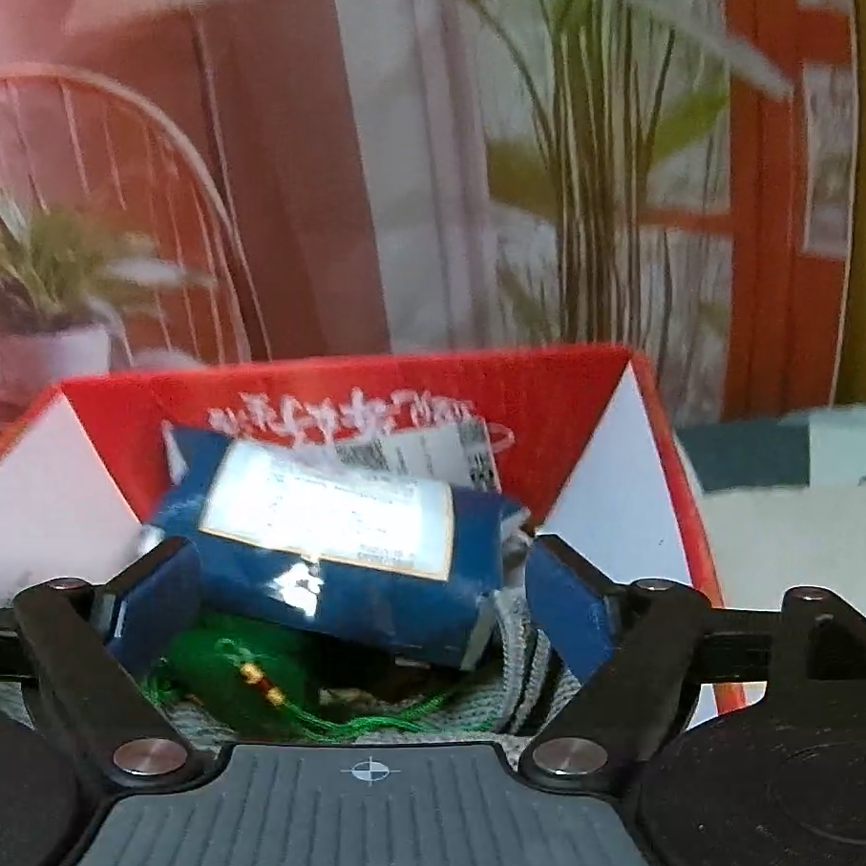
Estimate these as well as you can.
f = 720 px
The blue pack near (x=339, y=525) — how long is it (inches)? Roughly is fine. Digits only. 5
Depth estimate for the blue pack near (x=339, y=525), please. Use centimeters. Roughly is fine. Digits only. 26
